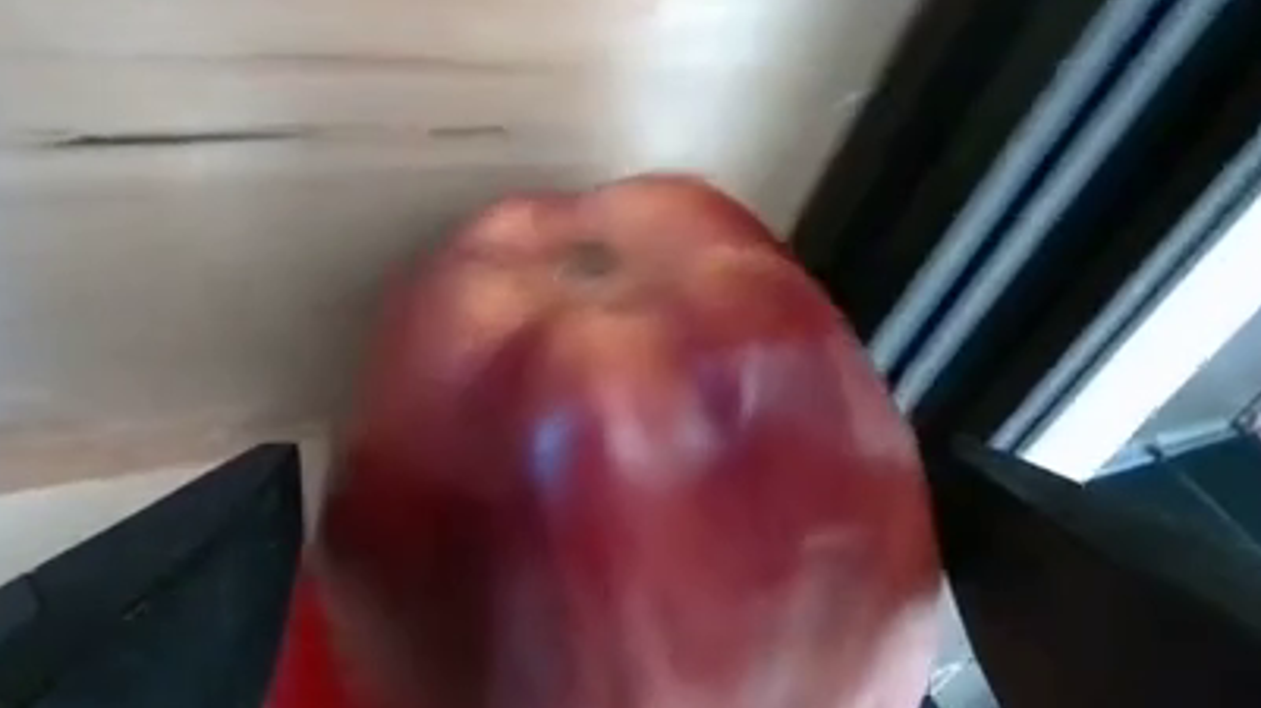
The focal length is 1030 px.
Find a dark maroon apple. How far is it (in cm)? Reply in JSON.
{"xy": [630, 549], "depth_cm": 8.6}
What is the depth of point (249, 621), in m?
0.091
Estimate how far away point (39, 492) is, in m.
0.127
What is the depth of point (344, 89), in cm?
10.2
